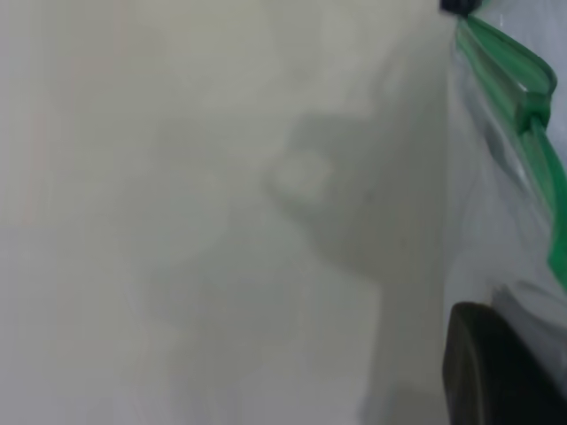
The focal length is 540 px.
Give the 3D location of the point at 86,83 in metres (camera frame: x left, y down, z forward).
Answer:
(0.130, -0.087, 0.350)

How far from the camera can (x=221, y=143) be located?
0.322 m

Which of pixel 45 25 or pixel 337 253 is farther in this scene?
pixel 45 25

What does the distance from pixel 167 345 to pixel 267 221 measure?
83 mm

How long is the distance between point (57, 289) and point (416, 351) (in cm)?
18.5

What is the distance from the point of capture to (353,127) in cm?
32.1

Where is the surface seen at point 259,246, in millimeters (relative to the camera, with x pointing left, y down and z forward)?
(16, 15, 290)

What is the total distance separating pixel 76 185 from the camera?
1.031ft

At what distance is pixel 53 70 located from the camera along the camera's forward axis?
357mm

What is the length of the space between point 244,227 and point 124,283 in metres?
0.069

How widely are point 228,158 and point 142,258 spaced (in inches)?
2.98

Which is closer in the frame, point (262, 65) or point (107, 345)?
point (107, 345)

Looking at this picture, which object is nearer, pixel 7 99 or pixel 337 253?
pixel 337 253

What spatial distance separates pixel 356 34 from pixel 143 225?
0.183 m

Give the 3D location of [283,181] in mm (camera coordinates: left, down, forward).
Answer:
(4, -22, 308)

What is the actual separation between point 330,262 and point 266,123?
0.098 metres

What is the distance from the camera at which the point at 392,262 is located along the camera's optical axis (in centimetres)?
28.0

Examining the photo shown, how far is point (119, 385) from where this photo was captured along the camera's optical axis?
260 millimetres

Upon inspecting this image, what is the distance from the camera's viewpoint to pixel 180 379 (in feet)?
0.853

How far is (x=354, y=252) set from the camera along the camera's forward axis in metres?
0.284

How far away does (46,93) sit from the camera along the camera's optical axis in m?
0.348
